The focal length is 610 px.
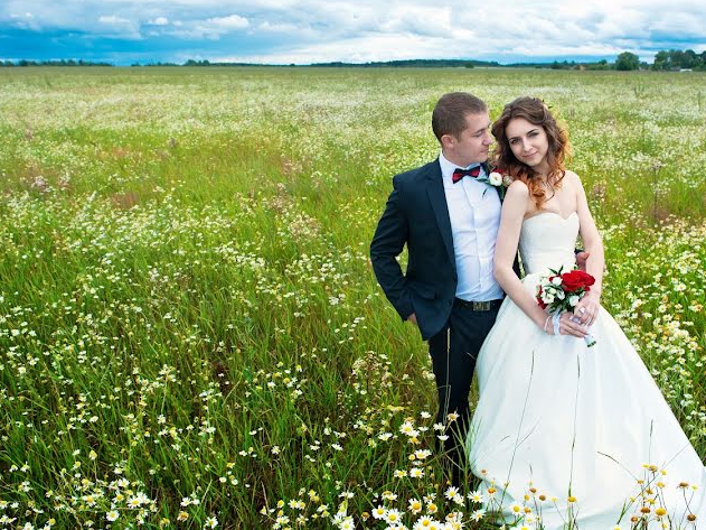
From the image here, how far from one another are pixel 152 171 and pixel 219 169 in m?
1.25

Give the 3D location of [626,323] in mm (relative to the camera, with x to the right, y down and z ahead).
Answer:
(2166, 461, 4769)

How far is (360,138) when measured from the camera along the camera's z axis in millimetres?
13857

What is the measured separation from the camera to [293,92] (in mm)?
30548

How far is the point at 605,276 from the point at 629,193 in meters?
3.19

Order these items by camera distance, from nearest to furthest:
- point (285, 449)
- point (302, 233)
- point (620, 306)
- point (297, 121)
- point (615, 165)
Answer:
point (285, 449) → point (620, 306) → point (302, 233) → point (615, 165) → point (297, 121)

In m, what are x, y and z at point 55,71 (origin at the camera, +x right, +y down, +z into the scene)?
(-33.66, -21.96, 70.97)

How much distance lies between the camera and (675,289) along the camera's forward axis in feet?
16.6

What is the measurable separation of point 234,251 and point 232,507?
348 cm

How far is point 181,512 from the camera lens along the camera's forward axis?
3.01 m

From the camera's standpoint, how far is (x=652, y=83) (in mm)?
34507

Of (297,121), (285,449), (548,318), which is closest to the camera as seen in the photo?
(548,318)

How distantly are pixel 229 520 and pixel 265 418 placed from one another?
820 mm

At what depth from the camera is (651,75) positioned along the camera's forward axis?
4850cm

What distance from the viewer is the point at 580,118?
16.9 meters

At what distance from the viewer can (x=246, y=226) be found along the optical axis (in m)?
7.78

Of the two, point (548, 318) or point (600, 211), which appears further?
point (600, 211)

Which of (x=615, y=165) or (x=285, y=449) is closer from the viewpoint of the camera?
(x=285, y=449)

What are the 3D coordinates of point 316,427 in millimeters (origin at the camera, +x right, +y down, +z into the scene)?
(-233, 1035, 3943)

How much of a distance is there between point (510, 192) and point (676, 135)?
12043mm

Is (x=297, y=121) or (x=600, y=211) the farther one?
(x=297, y=121)

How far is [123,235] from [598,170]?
24.0ft

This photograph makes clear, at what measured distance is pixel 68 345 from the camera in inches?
196
